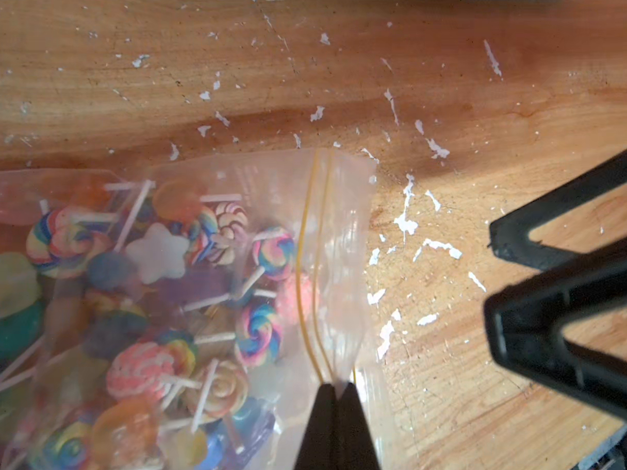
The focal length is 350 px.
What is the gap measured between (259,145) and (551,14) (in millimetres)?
282

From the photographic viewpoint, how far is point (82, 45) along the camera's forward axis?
0.16 metres

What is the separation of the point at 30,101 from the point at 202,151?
0.07 metres

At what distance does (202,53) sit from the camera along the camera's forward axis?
0.585 ft

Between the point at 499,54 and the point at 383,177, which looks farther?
the point at 499,54

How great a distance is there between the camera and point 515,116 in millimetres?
254

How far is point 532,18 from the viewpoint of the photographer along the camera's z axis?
26.4 centimetres

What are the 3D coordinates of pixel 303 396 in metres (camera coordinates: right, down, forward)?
(-0.004, 0.073, 0.178)

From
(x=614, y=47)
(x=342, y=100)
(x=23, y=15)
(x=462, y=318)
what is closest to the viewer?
(x=23, y=15)

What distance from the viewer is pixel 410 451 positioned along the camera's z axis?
0.710 ft

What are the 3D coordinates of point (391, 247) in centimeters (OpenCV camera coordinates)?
(4.9, 0.6, 21.5)

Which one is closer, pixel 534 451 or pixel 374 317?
pixel 374 317

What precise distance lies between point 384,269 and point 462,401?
3.92 inches

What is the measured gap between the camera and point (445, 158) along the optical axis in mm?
231

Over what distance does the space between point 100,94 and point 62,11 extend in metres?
0.04

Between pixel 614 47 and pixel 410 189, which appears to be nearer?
pixel 410 189

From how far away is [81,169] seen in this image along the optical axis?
0.524ft

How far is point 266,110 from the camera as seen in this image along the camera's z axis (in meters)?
0.19

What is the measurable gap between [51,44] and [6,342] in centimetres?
12.0

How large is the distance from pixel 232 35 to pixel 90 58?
6.9 cm

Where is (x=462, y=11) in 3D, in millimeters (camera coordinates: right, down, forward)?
(111, -157, 240)

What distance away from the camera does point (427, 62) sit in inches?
8.94

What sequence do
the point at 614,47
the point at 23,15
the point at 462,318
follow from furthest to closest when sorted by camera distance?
1. the point at 614,47
2. the point at 462,318
3. the point at 23,15
